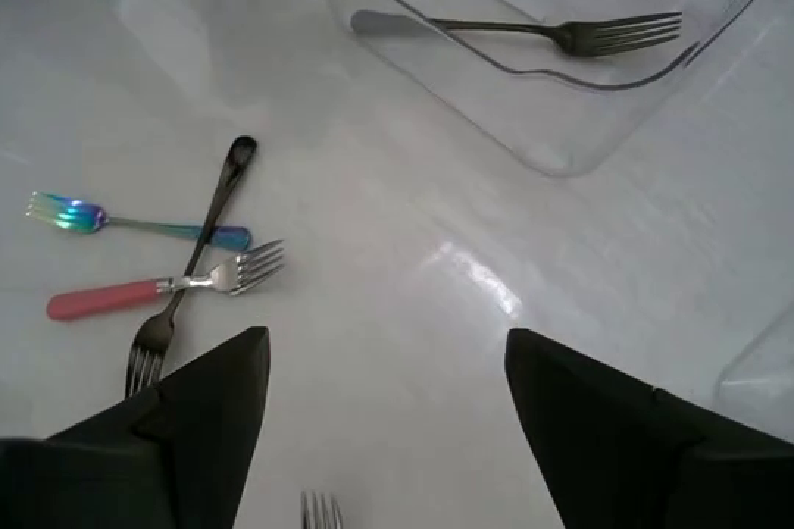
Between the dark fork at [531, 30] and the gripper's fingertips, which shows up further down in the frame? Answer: In the frame, the gripper's fingertips appear further down.
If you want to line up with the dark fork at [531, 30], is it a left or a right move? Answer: Right, judging by the image.
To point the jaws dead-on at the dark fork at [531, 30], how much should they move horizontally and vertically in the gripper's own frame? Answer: It's 113 mm right and 94 mm up.
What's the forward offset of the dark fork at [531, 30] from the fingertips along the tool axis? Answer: 261 mm in the pointing direction.
